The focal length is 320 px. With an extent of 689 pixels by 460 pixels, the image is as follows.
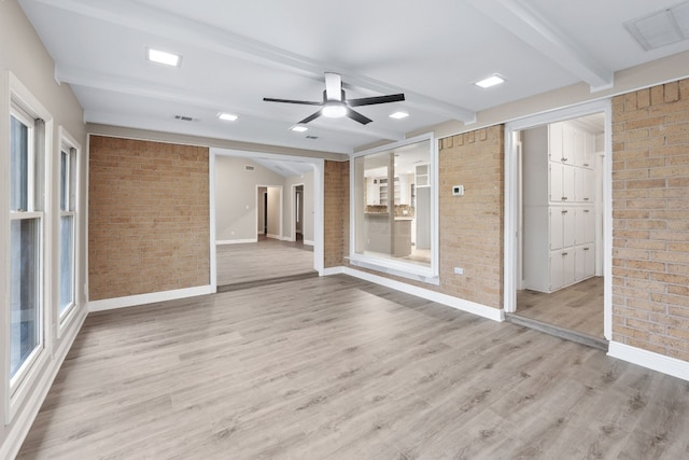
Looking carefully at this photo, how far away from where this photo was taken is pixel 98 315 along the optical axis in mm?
4055

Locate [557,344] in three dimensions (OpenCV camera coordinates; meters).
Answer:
(2.08, 1.11, 3.13)

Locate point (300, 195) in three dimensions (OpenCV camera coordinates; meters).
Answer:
(-1.76, -1.39, 12.95)

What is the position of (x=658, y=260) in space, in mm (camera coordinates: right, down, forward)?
(2540, 244, 2598)

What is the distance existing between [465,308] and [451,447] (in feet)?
8.50

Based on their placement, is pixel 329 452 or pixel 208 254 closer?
pixel 329 452

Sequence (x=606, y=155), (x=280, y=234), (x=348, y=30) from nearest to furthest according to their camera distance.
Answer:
(x=348, y=30) < (x=606, y=155) < (x=280, y=234)

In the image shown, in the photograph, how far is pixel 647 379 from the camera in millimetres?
2471

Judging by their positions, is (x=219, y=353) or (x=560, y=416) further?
(x=219, y=353)

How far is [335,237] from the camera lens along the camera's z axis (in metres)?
6.52

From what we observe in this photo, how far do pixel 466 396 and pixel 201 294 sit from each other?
13.4ft

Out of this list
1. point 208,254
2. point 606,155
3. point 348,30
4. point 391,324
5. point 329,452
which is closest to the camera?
point 329,452

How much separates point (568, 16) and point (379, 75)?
1.41m

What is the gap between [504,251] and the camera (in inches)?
151

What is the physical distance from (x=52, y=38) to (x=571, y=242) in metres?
6.47

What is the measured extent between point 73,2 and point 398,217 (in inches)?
207

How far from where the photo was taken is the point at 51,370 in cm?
246

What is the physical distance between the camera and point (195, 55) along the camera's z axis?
8.27ft

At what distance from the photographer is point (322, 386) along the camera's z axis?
2.41m

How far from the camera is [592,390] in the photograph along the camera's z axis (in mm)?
2328

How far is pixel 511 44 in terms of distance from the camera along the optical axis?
7.77 feet

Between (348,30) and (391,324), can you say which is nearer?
(348,30)

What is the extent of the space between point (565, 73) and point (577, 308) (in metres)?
2.76
